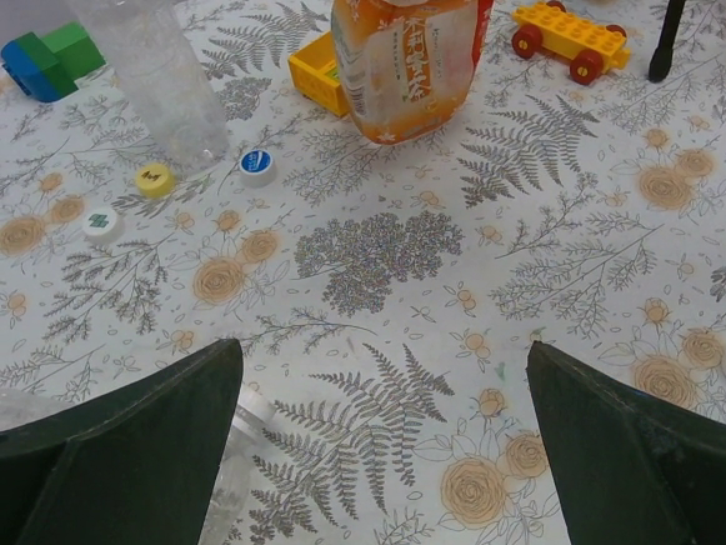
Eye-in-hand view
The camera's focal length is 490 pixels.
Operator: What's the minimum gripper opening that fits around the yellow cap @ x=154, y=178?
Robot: around 0.029 m
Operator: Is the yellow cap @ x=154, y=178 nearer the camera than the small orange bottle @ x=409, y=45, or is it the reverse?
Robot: the small orange bottle
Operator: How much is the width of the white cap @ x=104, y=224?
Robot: around 0.031 m
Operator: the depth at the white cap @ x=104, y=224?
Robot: around 0.392 m
